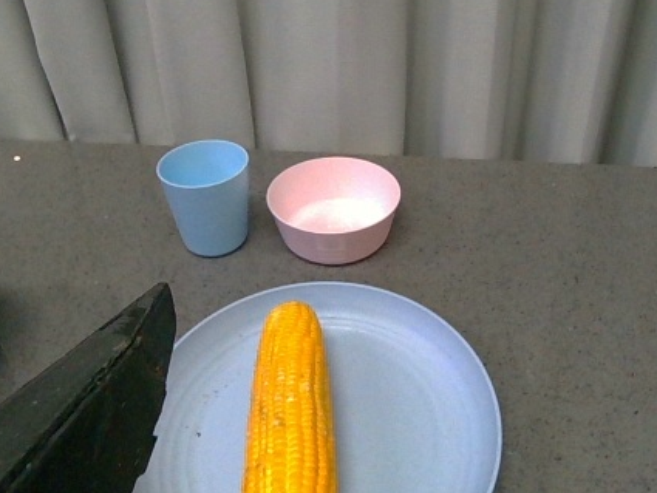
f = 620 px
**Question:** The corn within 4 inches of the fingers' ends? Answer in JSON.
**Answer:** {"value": false}

